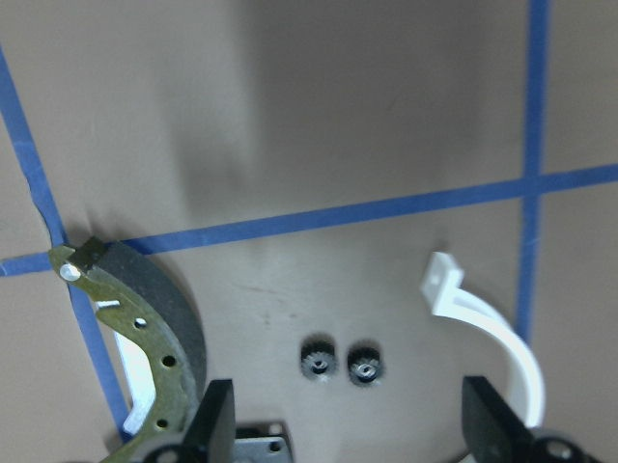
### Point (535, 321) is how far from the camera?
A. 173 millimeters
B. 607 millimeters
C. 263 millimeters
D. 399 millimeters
C. 263 millimeters

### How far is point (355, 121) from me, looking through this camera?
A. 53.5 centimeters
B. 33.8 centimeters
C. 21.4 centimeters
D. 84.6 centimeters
C. 21.4 centimeters

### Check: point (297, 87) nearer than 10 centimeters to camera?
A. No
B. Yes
A. No

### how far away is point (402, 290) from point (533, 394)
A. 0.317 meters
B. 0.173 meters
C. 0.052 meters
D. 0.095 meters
D. 0.095 meters

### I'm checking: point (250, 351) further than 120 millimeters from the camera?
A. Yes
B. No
A. Yes

